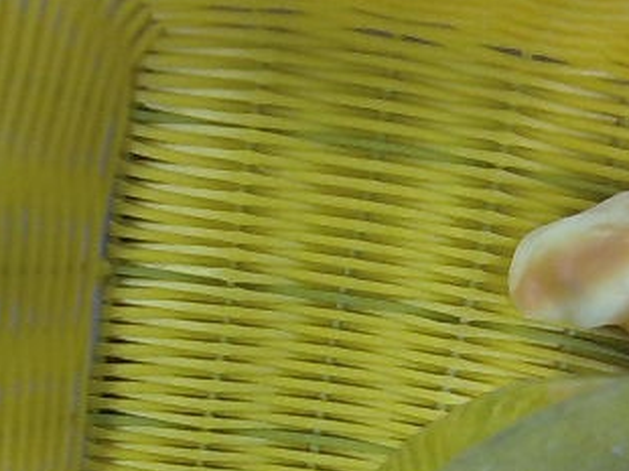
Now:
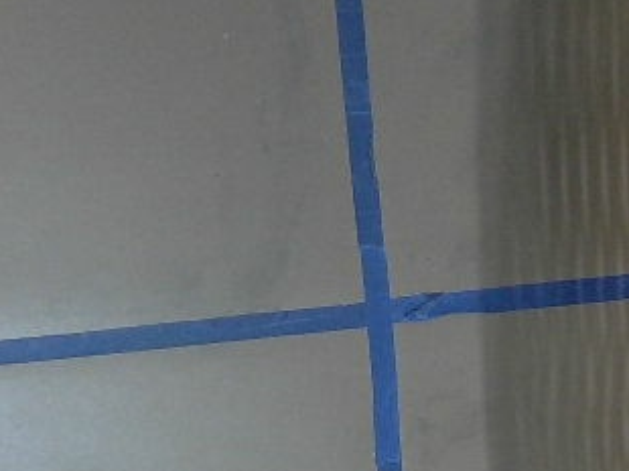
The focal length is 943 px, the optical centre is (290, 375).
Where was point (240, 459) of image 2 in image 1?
out of view
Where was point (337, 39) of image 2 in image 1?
out of view
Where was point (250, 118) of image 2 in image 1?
out of view
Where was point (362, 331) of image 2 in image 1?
out of view
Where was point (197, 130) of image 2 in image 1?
out of view
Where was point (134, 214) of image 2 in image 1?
out of view
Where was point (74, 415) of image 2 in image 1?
out of view
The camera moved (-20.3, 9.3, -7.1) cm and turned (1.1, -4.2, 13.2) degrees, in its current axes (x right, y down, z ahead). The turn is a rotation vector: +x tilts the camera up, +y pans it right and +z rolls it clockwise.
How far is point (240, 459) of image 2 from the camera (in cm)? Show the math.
Match in image 1: out of view, so can't triangulate
Depth: about 37.8 cm
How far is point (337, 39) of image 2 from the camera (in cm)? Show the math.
Match in image 1: out of view, so can't triangulate
Depth: about 34.4 cm
